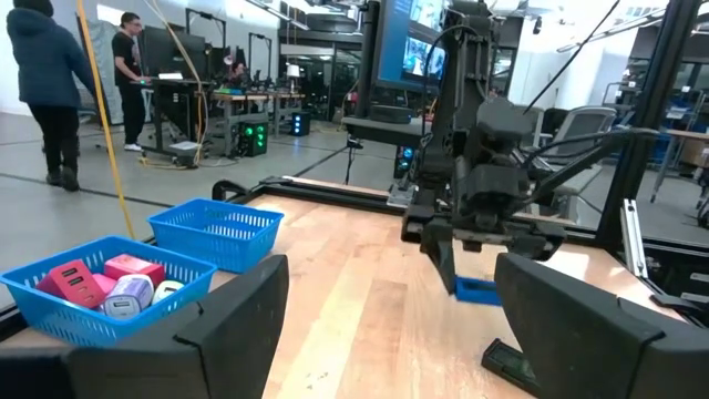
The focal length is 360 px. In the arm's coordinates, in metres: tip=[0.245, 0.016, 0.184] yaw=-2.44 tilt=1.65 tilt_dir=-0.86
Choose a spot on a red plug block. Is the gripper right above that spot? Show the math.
Red plug block: at (124, 265)
Spot straight below the gripper: below the image
Gap right in the image ~ -0.236 m
Gap up in the image ~ 0.236 m
Image right, in the arm's axes = (cos(yaw), sin(yaw)) = (cos(-2.44), sin(-2.44)) = (-0.764, -0.645)
Image up, in the arm's axes = (-sin(yaw), cos(yaw)) = (0.645, -0.764)
Move = gap right * image right + gap up * image up = -0.236 * (-0.764, -0.645) + 0.236 * (0.645, -0.764) = (0.333, -0.028) m
Goal = tip + move = (0.245, 0.016) + (0.333, -0.028) = (0.578, -0.012) m
Distance to move = sqrt(0.333**2 + (-0.028)**2) = 0.334 m
Lined up (within 0.02 m)? 0.334 >= 0.02, so no
